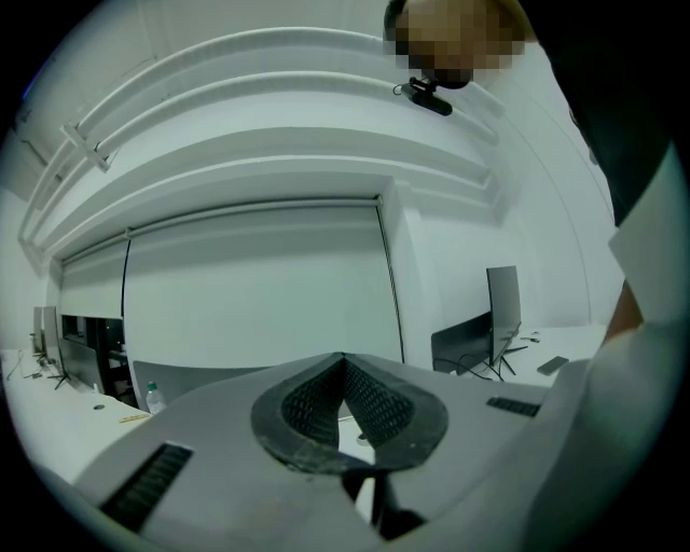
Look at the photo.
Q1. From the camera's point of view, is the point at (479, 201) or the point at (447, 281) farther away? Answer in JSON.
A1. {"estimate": "point at (479, 201)"}

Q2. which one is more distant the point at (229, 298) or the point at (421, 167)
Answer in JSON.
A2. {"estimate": "point at (421, 167)"}

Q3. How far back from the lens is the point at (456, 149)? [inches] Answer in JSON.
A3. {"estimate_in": 33.5}

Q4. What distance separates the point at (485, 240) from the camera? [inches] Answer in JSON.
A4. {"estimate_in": 35.4}

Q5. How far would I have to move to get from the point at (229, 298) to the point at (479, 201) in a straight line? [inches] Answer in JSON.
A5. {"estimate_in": 70.2}

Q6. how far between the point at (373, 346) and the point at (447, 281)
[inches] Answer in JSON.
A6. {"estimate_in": 20.0}

